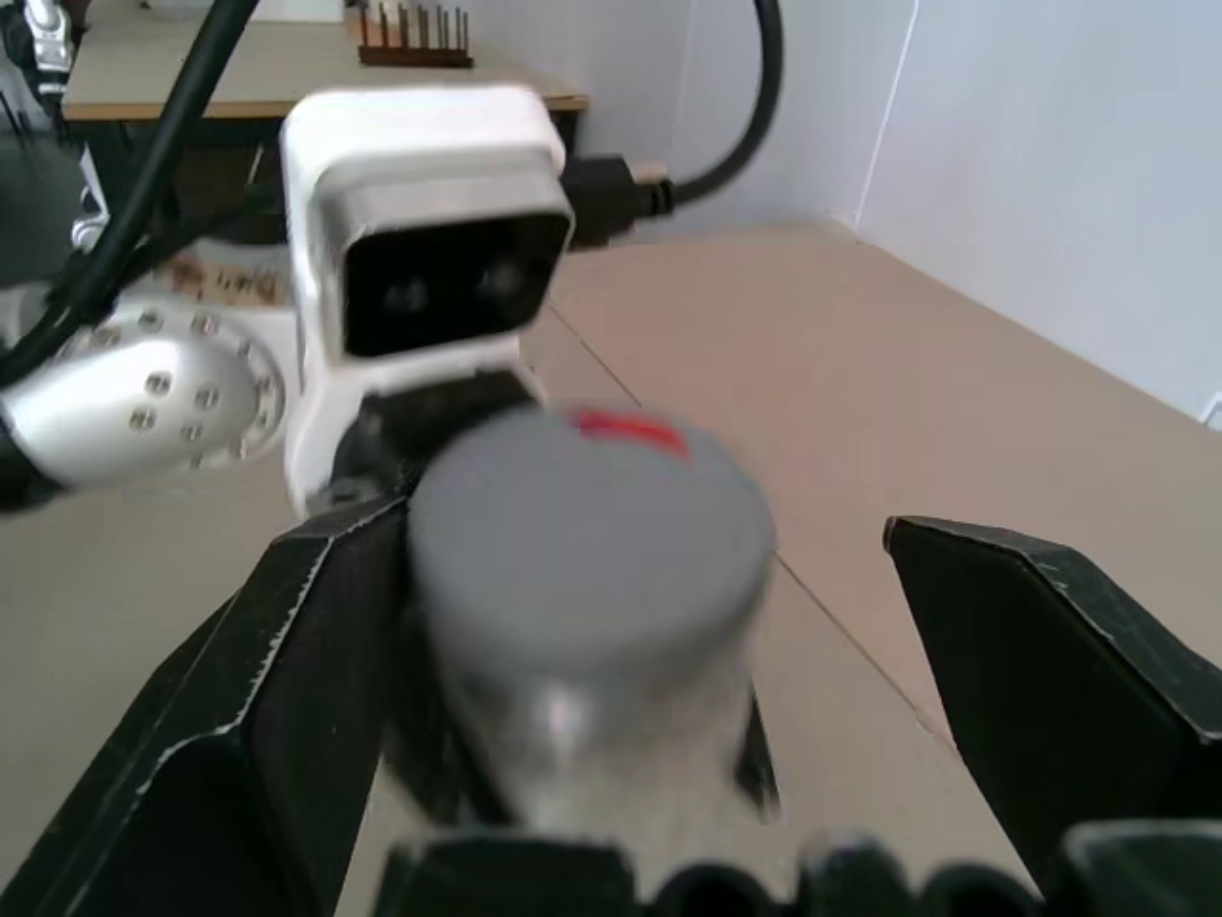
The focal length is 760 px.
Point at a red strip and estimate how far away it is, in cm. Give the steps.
Position in the image: (638, 428)
Opposite edges: (574, 416), (686, 441)
Size in pixels = sqrt((686 - 574)**2 + (441 - 416)**2) = 115 px
Actual size ~ 1.7 cm
Depth = focal length * actual size / size in pixels = 760 * 1.7 / 115 = 11.2 cm
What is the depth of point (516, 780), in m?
0.09
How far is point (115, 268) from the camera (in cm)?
13.8
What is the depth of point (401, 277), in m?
0.12
